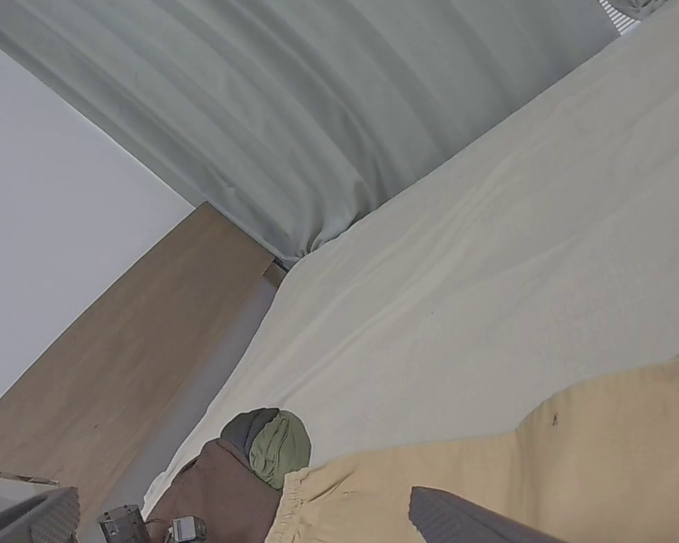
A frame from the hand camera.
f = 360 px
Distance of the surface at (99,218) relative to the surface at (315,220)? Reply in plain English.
About 83 cm.
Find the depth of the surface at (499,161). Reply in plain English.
That's 82 cm.
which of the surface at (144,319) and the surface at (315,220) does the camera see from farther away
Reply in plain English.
Probably the surface at (315,220).
